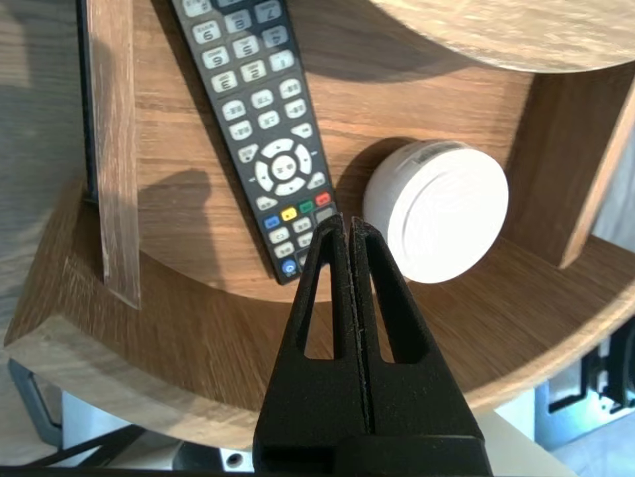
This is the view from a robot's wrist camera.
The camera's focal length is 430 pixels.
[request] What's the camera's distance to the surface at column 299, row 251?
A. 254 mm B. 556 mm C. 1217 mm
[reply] A
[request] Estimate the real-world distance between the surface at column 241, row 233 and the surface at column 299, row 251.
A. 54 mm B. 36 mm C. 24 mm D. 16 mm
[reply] B
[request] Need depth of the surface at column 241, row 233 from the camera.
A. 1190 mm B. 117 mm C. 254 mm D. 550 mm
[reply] C
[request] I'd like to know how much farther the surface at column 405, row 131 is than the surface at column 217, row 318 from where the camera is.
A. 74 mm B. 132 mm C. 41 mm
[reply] C
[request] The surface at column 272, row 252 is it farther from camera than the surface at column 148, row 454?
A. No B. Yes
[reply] A
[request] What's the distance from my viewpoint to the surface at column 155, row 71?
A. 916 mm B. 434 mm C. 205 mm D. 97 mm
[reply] C
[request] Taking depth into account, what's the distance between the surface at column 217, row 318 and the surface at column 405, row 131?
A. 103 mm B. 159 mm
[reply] B
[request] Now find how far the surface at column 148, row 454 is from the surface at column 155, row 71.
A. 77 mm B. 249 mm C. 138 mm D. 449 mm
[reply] B
